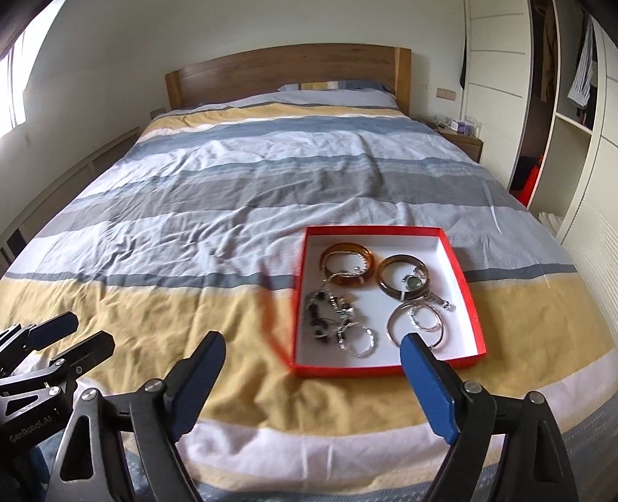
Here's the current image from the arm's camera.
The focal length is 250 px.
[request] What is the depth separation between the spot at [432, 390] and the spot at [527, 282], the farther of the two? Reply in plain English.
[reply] Measured from the camera, the spot at [527, 282] sits behind the spot at [432, 390] by 21.0 centimetres.
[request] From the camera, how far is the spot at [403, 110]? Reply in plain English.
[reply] Seen from the camera, the spot at [403, 110] lies at a depth of 155.2 centimetres.
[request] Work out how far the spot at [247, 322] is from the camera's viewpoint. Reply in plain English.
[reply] From the lens, the spot at [247, 322] is about 28.2 centimetres away.
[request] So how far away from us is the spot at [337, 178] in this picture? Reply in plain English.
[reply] From the look of it, the spot at [337, 178] is 54.4 centimetres from the camera.
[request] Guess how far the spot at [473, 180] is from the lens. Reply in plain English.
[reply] The estimated depth of the spot at [473, 180] from the camera is 52.7 centimetres.
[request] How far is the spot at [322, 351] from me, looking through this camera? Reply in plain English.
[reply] The spot at [322, 351] sits 25.7 centimetres from the camera.
